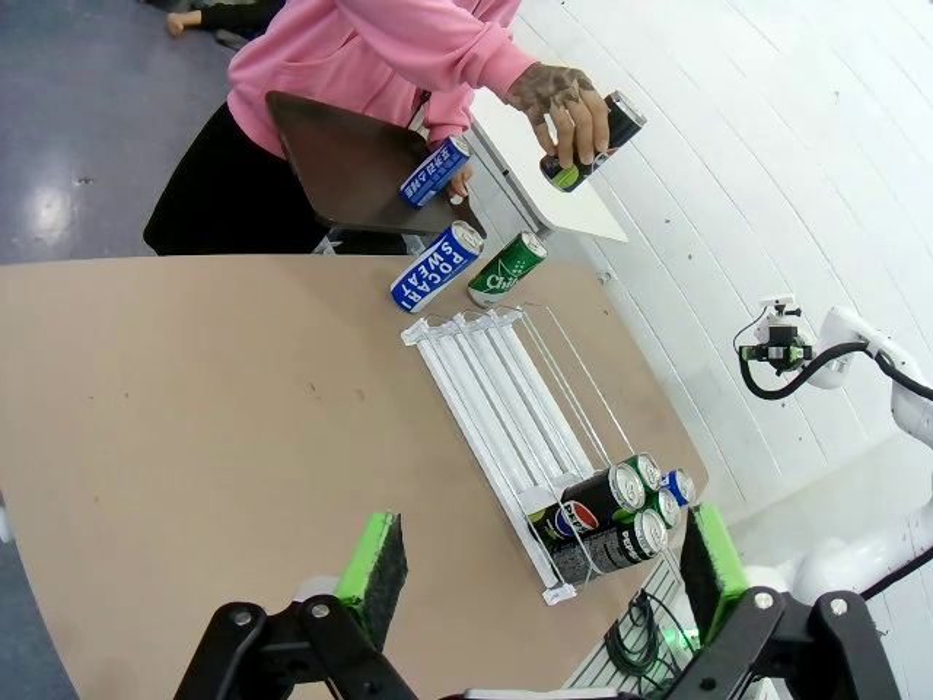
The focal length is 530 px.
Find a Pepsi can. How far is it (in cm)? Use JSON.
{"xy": [432, 175], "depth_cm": 79.8}
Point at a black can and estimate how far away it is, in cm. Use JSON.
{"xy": [614, 489], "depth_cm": 52.9}
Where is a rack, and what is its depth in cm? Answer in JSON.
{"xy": [535, 419], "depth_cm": 74.0}
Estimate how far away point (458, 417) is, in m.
0.63
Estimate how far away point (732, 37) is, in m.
1.60
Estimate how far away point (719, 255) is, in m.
1.82
